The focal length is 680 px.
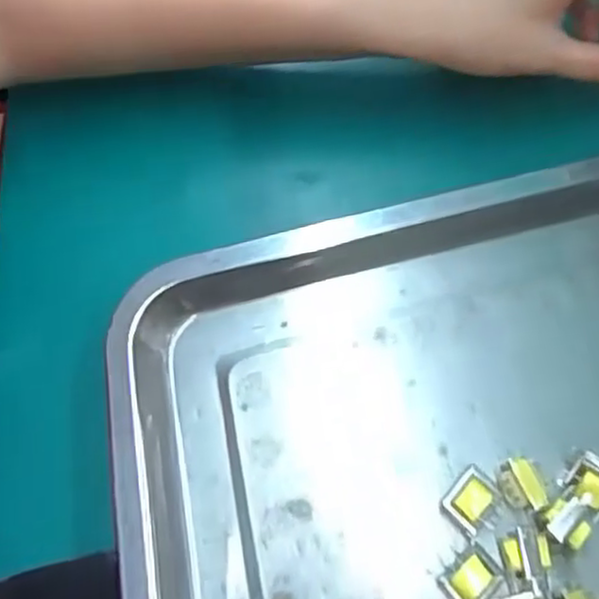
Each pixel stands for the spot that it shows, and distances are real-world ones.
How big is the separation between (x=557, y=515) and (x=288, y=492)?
10.3 centimetres

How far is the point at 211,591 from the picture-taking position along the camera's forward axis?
0.934 feet

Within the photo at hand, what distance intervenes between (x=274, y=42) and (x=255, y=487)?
20.1 cm

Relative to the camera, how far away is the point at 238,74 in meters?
0.37

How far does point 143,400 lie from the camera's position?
11.86 inches

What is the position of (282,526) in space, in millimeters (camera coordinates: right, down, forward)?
(-6, 84, 289)

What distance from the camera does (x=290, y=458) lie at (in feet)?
0.98

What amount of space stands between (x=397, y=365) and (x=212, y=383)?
0.08 m

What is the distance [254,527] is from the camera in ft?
0.95

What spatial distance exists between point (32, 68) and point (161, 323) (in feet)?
0.46

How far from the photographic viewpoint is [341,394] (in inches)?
12.00

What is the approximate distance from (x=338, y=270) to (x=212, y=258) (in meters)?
0.06

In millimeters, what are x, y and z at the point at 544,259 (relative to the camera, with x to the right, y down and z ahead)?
(115, -20, 313)

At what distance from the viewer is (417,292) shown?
314 millimetres

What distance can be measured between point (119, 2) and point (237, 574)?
249 mm

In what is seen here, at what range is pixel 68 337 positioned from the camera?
1.105ft

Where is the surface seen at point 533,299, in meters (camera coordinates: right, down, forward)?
(0.107, -0.002, 0.310)

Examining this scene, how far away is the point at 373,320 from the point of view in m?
0.31
